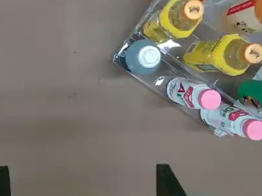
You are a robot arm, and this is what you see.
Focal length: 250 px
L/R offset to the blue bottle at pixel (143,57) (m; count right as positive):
0.086
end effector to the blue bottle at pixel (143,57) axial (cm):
29.9
